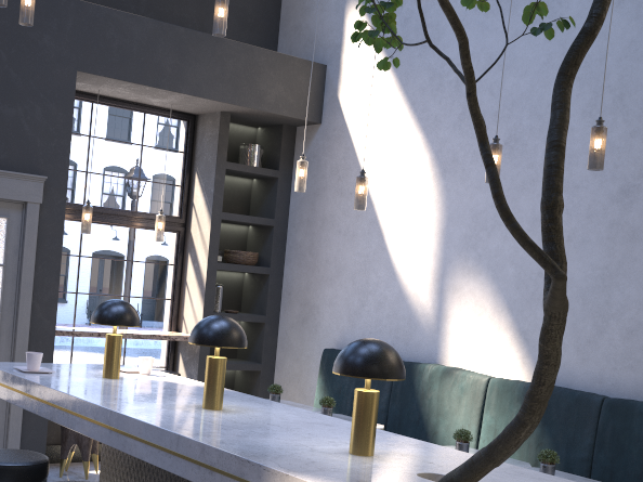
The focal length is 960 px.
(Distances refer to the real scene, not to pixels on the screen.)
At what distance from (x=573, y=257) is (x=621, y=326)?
1.85 feet

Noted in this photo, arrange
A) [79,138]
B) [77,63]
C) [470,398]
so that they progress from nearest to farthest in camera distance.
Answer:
[470,398] < [77,63] < [79,138]

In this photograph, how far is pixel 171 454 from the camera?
3.49 meters

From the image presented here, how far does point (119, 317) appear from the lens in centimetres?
488

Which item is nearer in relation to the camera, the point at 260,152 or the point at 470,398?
the point at 470,398

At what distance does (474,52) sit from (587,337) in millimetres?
2242

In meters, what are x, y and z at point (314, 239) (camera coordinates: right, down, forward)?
(-0.06, -0.01, 8.21)

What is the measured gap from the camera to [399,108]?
754cm

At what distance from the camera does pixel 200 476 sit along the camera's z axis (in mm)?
3323

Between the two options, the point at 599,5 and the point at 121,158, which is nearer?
the point at 599,5

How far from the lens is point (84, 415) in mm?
4083

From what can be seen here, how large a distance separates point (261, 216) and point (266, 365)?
1333mm

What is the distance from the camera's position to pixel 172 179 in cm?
826

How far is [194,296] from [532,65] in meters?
3.35

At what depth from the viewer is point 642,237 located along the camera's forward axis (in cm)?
578

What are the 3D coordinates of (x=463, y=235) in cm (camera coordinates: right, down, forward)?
(101, -3, 689)

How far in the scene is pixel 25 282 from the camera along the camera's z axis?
6616mm

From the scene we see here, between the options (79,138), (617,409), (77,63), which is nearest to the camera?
(617,409)

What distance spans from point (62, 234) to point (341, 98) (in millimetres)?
2653

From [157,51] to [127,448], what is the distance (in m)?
4.21

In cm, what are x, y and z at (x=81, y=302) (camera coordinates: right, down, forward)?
(-196, 50, 774)

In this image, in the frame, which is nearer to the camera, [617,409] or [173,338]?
[617,409]

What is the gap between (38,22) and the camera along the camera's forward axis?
22.0 feet
